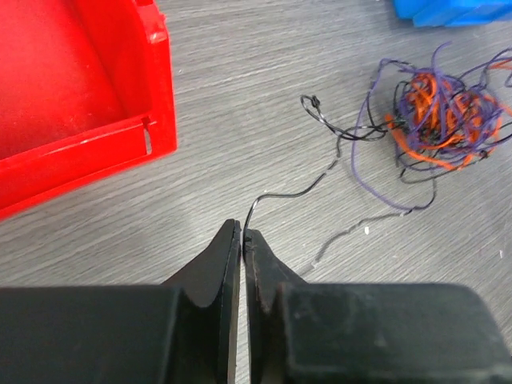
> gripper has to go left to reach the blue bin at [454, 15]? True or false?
false
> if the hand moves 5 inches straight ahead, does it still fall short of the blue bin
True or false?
true
